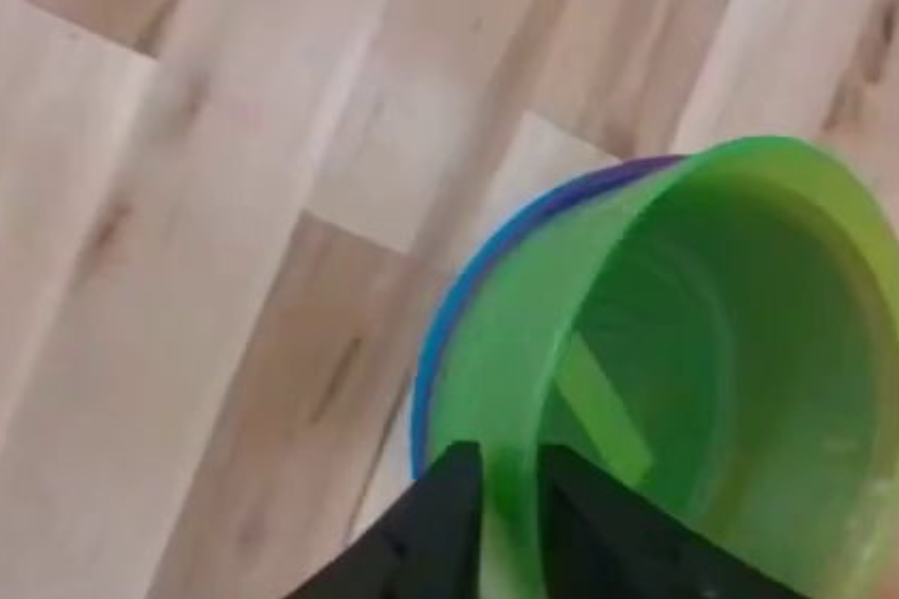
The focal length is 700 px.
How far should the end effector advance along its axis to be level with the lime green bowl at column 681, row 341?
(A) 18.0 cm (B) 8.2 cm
(B)
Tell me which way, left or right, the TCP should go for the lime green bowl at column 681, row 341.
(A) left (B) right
(B)
